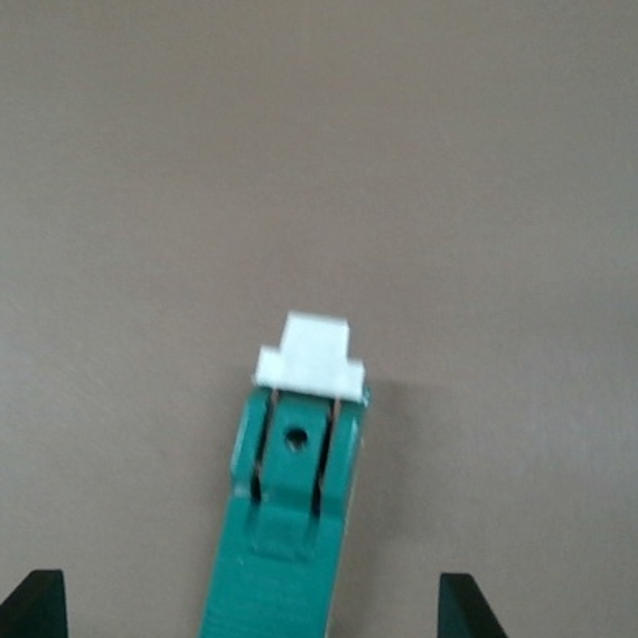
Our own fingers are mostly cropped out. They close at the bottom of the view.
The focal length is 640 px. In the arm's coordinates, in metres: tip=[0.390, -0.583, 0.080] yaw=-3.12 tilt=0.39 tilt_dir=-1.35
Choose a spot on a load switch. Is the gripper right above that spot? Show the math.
Load switch: pixel (284, 584)
Going straight down, the gripper lands at: (279, 597)
Gap right in the image ≈ 0.001 m
Gap up in the image ≈ 0.004 m
Image right, in the arm's axes = (cos(yaw), sin(yaw)) = (cos(-3.12), sin(-3.12)) = (-1.000, -0.022)
Image up, in the arm's axes = (-sin(yaw), cos(yaw)) = (0.022, -1.000)
Move = gap right × image right + gap up × image up = 0.001 × (-1.000, -0.022) + 0.004 × (0.022, -1.000) = (-0.001, -0.004) m
Target = tip + move = (0.390, -0.583) + (-0.001, -0.004) = (0.389, -0.587) m
Length of the move = √((-0.001)² + (-0.004)²) = 0.004 m
Lined up (within 0.02 m)? 0.004 < 0.02, so yes
